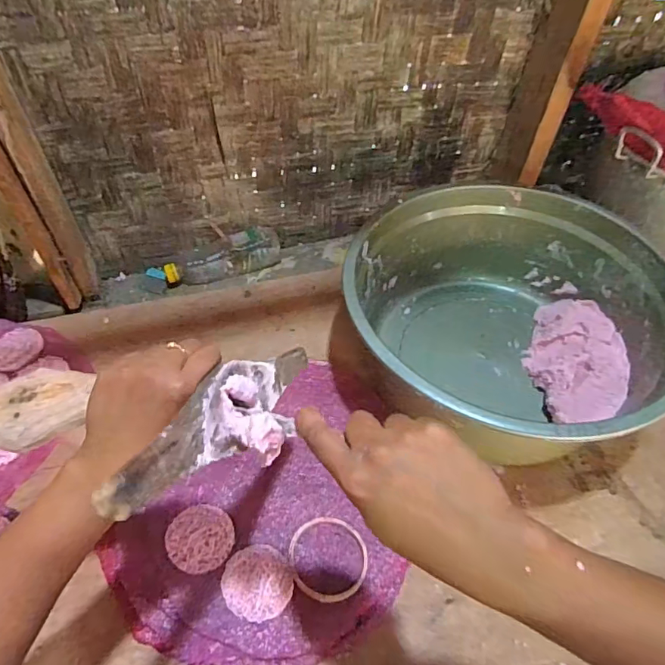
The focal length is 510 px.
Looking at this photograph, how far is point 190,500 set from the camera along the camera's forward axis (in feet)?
2.029

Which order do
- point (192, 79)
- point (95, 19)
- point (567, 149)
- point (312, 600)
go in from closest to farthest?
1. point (312, 600)
2. point (95, 19)
3. point (192, 79)
4. point (567, 149)

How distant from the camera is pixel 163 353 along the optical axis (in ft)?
1.215

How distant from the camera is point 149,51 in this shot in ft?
2.342

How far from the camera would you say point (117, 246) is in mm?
956

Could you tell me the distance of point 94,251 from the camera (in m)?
0.940

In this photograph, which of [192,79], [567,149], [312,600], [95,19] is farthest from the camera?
[567,149]

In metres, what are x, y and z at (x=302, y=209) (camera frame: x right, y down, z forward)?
(-0.061, -0.246, 1.007)

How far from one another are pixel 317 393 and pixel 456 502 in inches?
17.33

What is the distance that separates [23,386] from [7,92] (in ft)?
1.578

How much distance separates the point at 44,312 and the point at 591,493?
934mm

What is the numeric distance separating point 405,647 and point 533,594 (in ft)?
1.069

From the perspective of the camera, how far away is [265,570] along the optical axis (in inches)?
22.19

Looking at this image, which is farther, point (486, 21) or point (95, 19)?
point (486, 21)

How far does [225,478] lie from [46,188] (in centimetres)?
53.0

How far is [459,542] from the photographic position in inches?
11.22

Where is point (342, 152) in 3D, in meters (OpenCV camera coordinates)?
(0.017, -0.334, 0.933)

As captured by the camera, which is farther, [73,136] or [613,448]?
[73,136]

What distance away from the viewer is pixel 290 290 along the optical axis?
0.868 m

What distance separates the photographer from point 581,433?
51.5cm

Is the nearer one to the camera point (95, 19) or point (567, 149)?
point (95, 19)

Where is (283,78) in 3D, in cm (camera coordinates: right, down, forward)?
(-8.0, -40.7, 79.9)

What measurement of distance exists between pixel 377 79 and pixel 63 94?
1.611 ft
